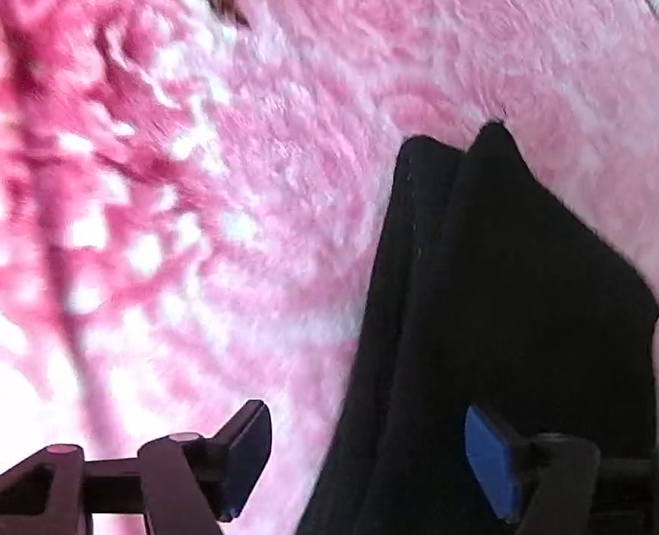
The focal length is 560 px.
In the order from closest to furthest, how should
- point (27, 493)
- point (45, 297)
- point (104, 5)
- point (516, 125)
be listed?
point (27, 493), point (45, 297), point (104, 5), point (516, 125)

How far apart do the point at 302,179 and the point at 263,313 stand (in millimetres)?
67

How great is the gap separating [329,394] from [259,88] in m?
0.143

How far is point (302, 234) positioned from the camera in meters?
0.246

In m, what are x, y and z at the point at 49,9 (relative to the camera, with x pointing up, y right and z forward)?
(0.115, -0.126, 0.210)

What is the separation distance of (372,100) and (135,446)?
21.0 cm

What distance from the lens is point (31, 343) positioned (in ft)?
0.585

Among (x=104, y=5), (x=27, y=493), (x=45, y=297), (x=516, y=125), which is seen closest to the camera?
(x=27, y=493)

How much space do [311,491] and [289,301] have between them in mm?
78

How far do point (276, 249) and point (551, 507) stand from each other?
0.179 meters

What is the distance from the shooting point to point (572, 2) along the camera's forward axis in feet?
1.631

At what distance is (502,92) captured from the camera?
1.221 feet

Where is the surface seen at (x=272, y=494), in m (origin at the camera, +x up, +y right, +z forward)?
(-0.087, -0.023, 0.205)

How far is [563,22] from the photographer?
469 millimetres

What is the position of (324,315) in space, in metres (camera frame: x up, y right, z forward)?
(-0.020, -0.002, 0.240)

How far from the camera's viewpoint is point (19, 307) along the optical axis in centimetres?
17.9

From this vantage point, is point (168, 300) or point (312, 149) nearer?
point (168, 300)

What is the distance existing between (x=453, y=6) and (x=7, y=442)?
382 millimetres

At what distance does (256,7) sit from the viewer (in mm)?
270

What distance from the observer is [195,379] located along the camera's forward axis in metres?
0.204

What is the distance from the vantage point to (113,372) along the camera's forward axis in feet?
0.623

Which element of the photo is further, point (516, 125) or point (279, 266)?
point (516, 125)
